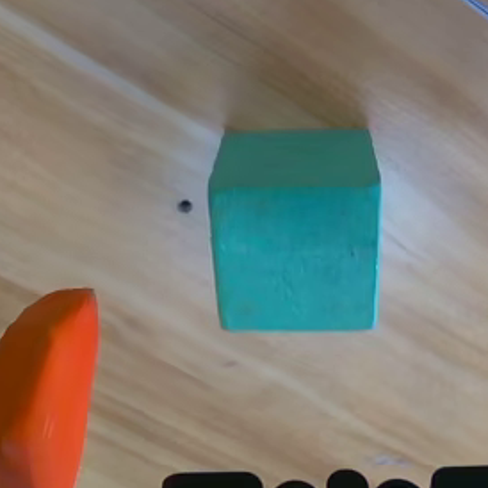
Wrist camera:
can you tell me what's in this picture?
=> it's a close view of a green cube on a wood-grain surface, with a smooth orange shape at the lower left and some black shapes along the bottom edge.
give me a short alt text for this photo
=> a teal green block sits on a light wood surface, with a bright orange piece at the left edge.
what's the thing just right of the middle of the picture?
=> it's a teal green block shaped like a cube.
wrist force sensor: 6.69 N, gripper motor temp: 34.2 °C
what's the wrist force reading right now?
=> the wrist force sensor reads 6.69 N.
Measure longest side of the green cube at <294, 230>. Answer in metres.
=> 0.055 meters
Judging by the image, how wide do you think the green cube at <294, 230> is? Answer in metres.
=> 0.039 meters
